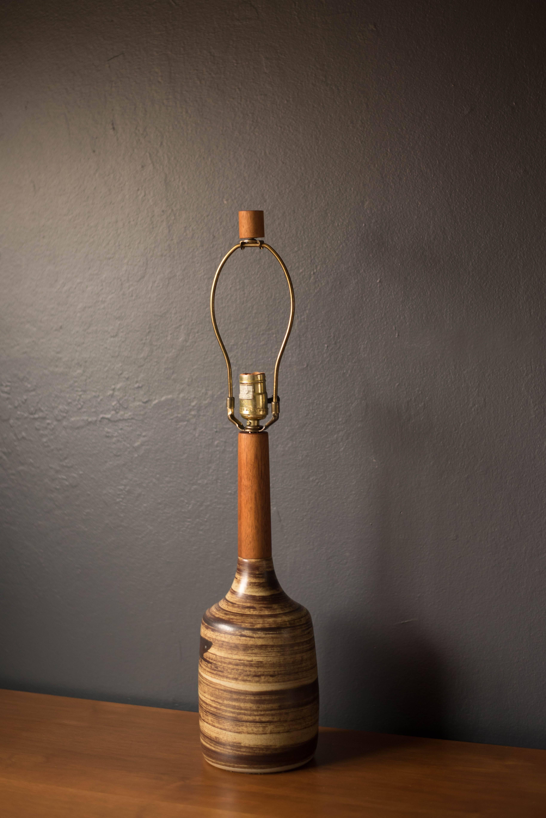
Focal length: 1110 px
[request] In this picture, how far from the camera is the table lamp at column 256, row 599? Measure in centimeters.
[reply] 134.4 centimeters
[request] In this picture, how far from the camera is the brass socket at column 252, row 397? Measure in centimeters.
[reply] 136.6 centimeters
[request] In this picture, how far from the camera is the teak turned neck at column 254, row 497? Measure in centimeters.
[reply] 136.7 centimeters
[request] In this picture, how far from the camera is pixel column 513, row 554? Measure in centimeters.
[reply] 142.3 centimeters
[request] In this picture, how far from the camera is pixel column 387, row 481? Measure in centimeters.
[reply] 146.4 centimeters
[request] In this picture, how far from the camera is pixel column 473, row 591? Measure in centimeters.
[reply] 143.4 centimeters
